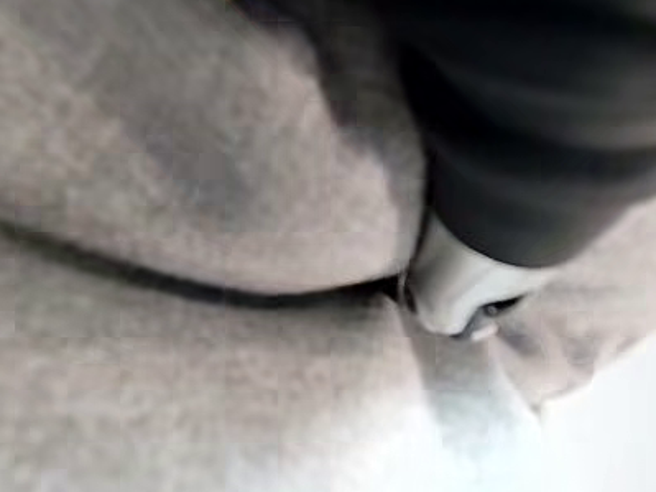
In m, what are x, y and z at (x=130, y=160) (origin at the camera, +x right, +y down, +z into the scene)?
(-0.025, -0.011, 0.063)

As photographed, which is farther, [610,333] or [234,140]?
[610,333]

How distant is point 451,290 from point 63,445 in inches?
2.30

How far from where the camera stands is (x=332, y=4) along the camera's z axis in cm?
6.6

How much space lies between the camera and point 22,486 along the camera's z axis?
0.204ft

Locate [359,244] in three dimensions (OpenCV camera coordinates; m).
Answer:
(0.005, 0.000, 0.073)

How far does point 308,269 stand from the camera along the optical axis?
0.073 m

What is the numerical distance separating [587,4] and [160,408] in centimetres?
7.3

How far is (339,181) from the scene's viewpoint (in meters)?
0.069

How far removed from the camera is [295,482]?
80 mm

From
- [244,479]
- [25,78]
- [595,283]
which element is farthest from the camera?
[595,283]

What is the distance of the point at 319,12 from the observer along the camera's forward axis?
66 mm

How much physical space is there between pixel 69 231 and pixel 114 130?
0.015 m

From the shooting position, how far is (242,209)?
0.226 ft

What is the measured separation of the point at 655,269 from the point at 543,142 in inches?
2.18

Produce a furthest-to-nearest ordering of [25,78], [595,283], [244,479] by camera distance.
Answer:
[595,283]
[244,479]
[25,78]

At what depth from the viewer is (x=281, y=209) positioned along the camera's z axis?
0.069 m

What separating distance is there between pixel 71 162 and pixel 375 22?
0.043 m

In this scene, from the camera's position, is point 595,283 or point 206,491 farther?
point 595,283

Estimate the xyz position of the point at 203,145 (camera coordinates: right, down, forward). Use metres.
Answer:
(-0.016, -0.013, 0.065)

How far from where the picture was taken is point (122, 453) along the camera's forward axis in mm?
69

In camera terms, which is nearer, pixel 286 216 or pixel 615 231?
pixel 286 216

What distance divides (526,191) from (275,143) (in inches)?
1.37
